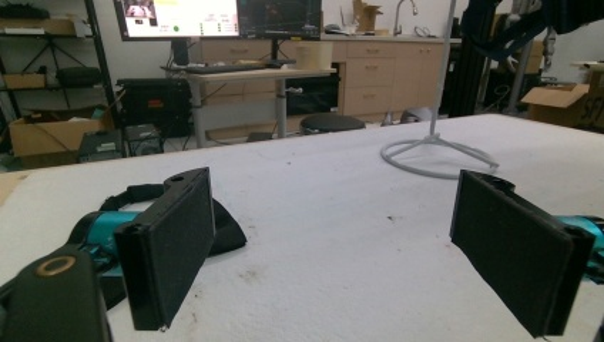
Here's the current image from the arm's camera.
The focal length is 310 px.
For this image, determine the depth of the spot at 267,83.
About 2.561 m.
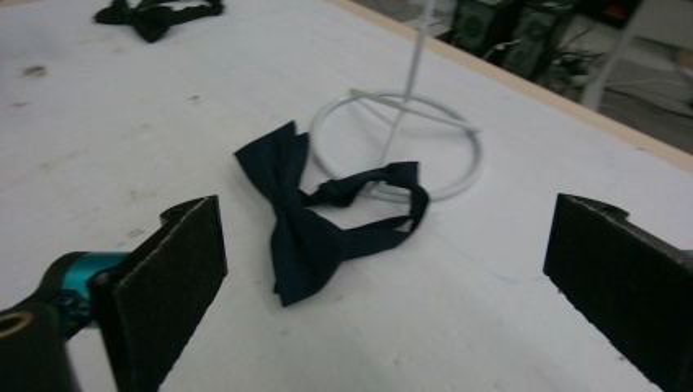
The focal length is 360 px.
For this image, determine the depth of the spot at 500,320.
About 0.189 m.
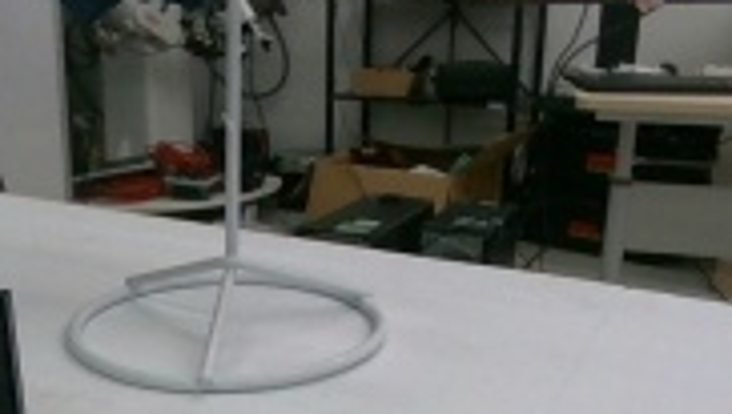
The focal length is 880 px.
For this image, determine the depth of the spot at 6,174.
About 2.410 m.
